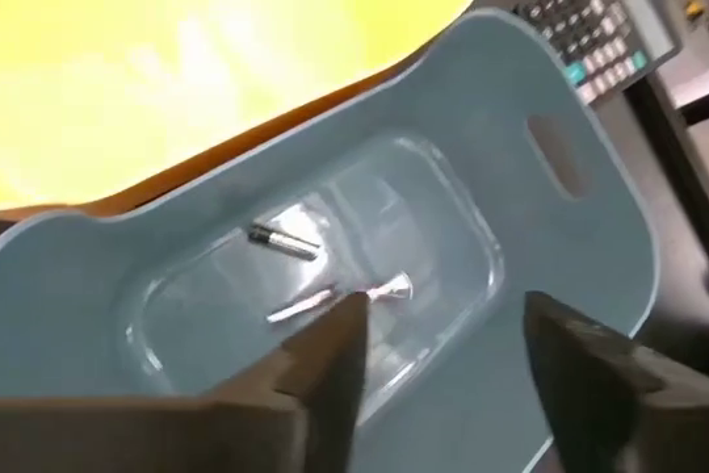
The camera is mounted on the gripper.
- offset from gripper axis to the yellow bin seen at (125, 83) (cm; use signs: + is left and down): 17.0, -5.4
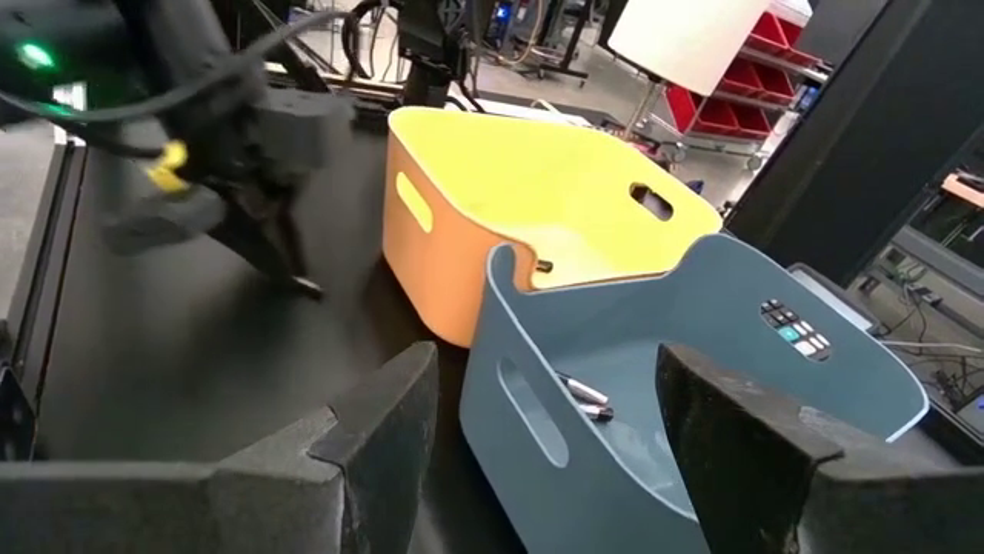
- offset from gripper axis to the blue bin seen at (586, 479) (cm; count left and down as positive): -2.8, 9.9
